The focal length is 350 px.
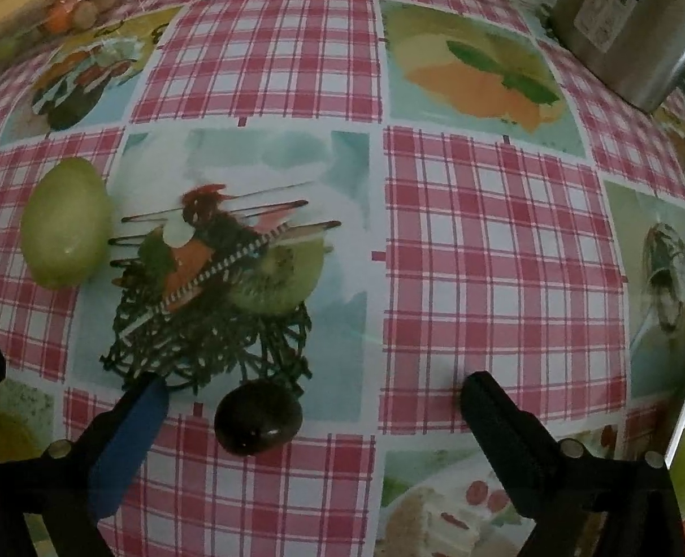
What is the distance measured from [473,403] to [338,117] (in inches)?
4.92

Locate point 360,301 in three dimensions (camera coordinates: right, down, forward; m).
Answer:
(0.006, 0.008, 0.120)

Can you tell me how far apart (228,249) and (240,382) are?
4.8cm

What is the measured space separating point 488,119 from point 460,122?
17mm

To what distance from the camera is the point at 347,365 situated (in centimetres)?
11.4

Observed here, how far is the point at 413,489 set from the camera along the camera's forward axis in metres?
0.10

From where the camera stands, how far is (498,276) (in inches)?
4.97

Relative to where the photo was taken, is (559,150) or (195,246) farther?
(559,150)

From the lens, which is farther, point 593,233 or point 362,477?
point 593,233

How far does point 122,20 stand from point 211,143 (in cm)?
17.3

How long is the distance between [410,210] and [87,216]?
0.12 metres

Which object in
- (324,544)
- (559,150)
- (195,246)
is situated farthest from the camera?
(559,150)

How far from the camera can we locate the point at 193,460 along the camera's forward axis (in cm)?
10.1

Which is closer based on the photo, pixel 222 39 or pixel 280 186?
pixel 280 186

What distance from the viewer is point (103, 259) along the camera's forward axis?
0.387 ft

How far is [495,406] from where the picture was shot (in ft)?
0.28

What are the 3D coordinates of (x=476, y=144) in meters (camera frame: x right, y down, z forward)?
(0.063, -0.061, 0.143)

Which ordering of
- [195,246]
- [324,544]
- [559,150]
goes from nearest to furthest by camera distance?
1. [324,544]
2. [195,246]
3. [559,150]

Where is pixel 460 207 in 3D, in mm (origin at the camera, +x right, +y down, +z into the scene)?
(48, -28, 133)

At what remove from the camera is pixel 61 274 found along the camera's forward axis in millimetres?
93

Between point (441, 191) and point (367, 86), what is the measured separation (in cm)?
6.3

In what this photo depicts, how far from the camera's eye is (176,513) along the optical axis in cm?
9.4

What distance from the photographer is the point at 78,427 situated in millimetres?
98
